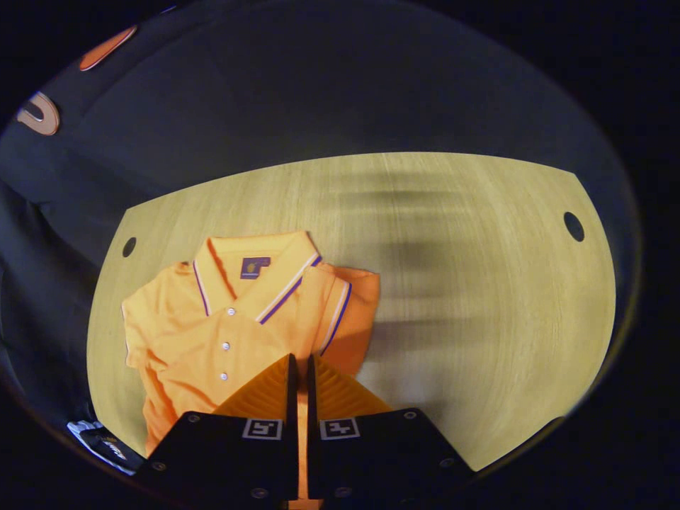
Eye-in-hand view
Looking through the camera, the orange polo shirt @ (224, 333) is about 225 millimeters away.
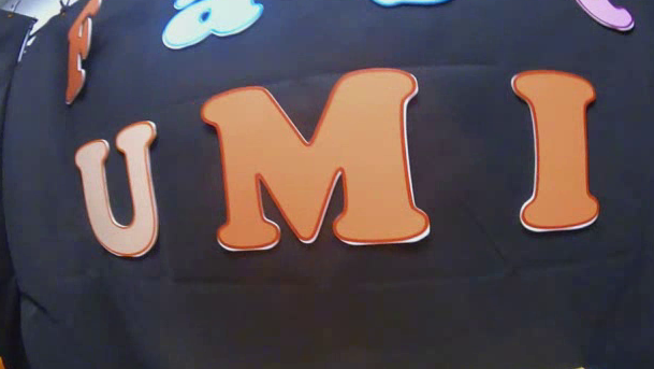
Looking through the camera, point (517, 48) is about 479 millimeters away.
